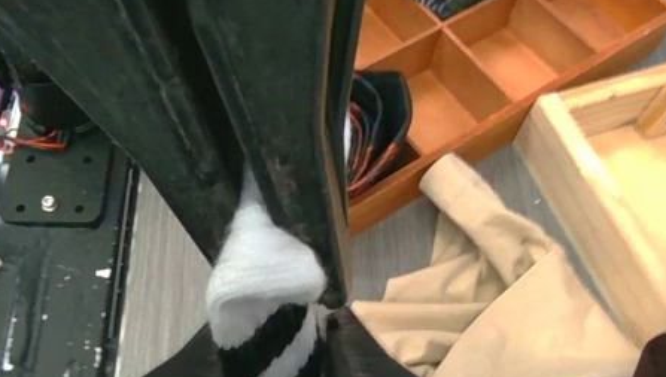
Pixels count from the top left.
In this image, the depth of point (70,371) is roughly 379 mm.
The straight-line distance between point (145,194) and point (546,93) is 290 mm.
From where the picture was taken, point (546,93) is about 465 mm away.
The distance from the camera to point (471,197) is 410 mm.
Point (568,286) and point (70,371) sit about 317 mm from each other.
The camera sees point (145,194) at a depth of 450 mm.
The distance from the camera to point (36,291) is 403 mm.
